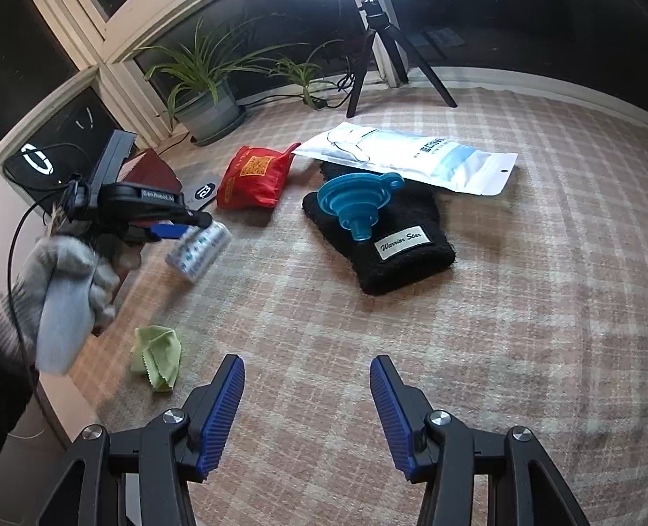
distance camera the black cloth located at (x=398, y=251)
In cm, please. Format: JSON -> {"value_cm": 21.6}
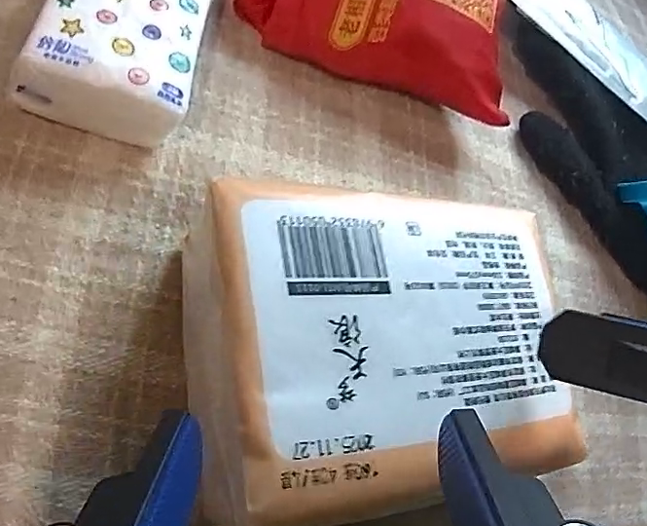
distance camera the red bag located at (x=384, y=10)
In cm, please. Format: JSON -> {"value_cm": 21.3}
